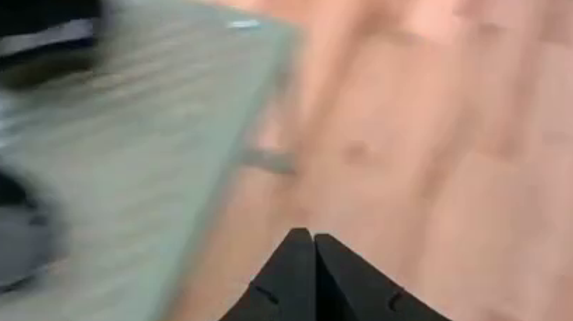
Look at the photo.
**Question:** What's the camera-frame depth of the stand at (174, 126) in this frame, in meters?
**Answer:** 0.222 m.

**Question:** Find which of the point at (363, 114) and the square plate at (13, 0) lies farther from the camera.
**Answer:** The point at (363, 114).

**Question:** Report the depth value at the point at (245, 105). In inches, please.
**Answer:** 9.0 in.

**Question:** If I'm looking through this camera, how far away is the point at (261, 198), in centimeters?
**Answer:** 36.9 cm.

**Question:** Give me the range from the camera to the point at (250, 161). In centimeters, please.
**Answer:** 38.5 cm.

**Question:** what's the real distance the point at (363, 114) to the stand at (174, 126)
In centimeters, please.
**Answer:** 22.7 cm.

